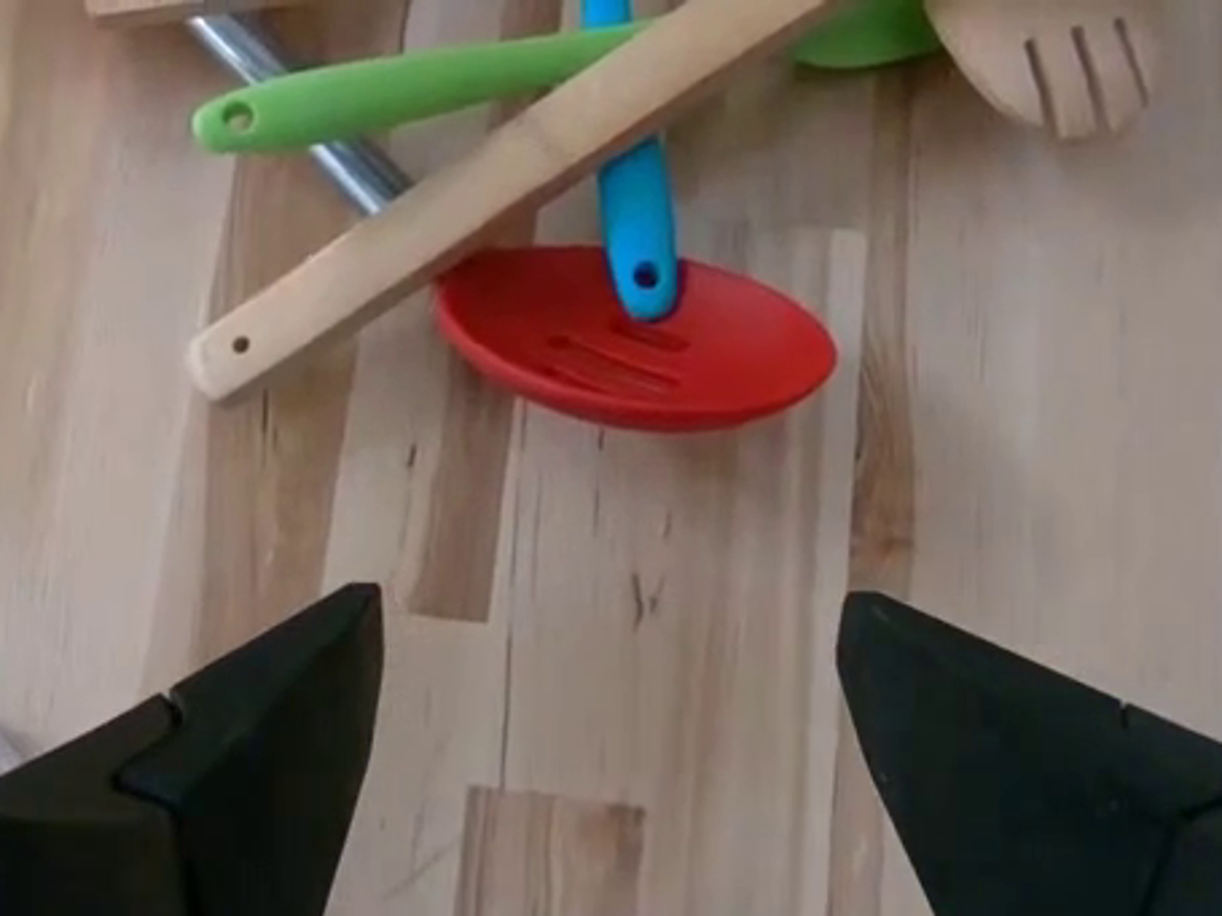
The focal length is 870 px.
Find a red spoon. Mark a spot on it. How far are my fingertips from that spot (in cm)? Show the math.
Where the fingertips would meet: pixel (612, 644), depth ≈ 11.0 cm
Red spoon: pixel (696, 372), depth ≈ 19.3 cm
Ahead = object depth - fingertip depth = 19.3 - 11.0 = 8.3 cm
Right of the fingertips ≈ 2.6 cm
Down from the fingertips ≈ -4.6 cm
Distance = √(ahead² + right² + down²) = √(8.3² + 2.6² + (-4.6)²) = 9.8 cm
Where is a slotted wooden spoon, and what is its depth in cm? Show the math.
Position in the image: (1054, 55)
Edges: (962, 69), (1156, 69)
Size in pixels = 1156 - 962 = 194 px
Real size ≈ 4.6 cm
Distance = focal length × real size / size in pixels = 870 × 4.6 / 194 = 20.6 cm
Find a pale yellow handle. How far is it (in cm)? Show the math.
Position in the image: (608, 108)
Edges: (482, 144), (525, 209)
Size in pixels = √((525 - 482)² + (209 - 144)²) = 78 px
Real size ≈ 1.9 cm
Distance = focal length × real size / size in pixels = 870 × 1.9 / 78 = 21.2 cm
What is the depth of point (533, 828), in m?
0.214
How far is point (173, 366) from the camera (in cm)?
23.9
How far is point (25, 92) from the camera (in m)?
0.256
